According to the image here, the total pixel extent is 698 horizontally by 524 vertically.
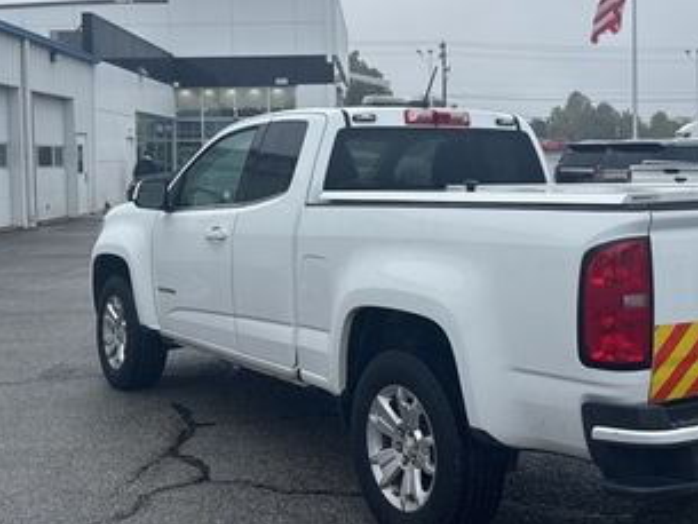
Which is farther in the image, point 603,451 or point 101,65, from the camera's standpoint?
point 101,65

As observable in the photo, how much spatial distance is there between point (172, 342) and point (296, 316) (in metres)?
2.00

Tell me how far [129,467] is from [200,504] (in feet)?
2.57

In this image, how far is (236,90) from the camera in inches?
1659

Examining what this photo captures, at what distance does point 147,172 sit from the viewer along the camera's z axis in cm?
792

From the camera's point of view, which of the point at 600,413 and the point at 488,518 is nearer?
the point at 600,413

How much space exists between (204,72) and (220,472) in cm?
4005

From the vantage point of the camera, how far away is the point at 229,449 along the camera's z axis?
246 inches

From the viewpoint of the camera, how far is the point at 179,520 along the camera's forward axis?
5.06 meters

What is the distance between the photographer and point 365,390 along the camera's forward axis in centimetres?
482

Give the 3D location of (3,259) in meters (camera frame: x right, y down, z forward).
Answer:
(-5.89, -0.06, 18.48)

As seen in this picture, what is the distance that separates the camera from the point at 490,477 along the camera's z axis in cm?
441

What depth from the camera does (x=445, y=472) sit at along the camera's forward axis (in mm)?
4355

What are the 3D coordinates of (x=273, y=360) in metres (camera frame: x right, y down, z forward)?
(-0.40, 0.51, 5.71)

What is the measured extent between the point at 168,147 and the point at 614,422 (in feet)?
124

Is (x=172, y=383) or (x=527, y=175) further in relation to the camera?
(x=172, y=383)

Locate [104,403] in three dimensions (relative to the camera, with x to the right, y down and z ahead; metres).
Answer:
(-1.67, 0.96, 7.46)

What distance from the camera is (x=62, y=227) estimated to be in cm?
2703

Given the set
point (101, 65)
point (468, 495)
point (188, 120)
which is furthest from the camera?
point (188, 120)

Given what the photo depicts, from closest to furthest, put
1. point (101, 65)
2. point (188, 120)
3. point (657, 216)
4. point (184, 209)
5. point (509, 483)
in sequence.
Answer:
point (657, 216) < point (509, 483) < point (184, 209) < point (101, 65) < point (188, 120)

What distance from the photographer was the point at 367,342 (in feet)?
16.4

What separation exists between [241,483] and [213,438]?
3.05 feet

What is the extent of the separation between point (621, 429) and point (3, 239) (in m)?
21.2
